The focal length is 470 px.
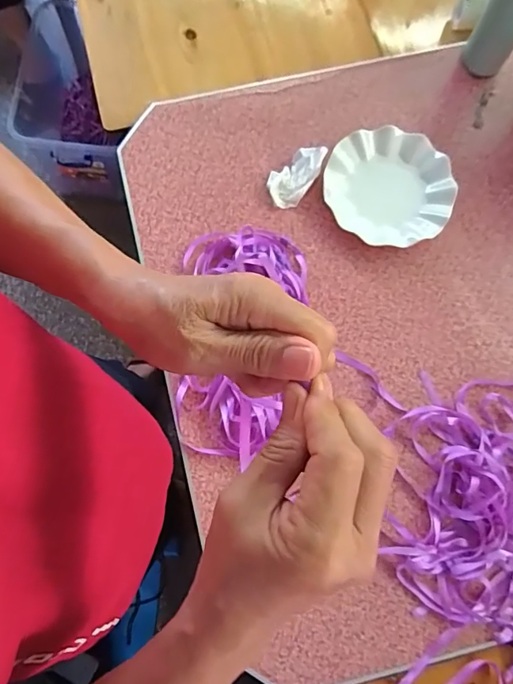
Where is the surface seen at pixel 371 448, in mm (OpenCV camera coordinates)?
(50, 48, 202)

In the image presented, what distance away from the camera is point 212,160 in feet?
2.403

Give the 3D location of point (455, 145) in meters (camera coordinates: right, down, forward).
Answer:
(0.296, -0.285, 0.749)

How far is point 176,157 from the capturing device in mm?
734

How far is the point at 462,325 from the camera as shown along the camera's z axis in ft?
2.191

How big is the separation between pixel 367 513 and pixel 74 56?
174.7 centimetres

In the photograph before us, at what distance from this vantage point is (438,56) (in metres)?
0.802

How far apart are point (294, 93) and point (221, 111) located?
0.116m

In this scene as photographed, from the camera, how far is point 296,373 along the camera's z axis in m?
0.221

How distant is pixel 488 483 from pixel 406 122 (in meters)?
0.542

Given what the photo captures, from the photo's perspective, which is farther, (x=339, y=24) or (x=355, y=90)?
(x=339, y=24)

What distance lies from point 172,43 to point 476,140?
0.515 metres

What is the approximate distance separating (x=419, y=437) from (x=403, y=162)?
404 millimetres

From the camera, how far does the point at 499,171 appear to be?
29.12 inches

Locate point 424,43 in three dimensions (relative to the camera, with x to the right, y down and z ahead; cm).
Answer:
(27.9, -48.8, 85.7)

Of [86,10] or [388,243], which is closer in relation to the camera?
[388,243]

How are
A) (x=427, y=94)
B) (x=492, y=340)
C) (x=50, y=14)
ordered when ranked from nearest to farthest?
(x=492, y=340) < (x=427, y=94) < (x=50, y=14)

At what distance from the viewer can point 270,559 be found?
7.39 inches

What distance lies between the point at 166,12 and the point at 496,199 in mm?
624

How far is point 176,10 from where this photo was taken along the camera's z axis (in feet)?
2.824

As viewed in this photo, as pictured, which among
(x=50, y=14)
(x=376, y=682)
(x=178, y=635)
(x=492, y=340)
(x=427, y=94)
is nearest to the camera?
(x=178, y=635)

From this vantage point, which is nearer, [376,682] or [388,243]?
[376,682]

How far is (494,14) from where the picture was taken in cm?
71.8
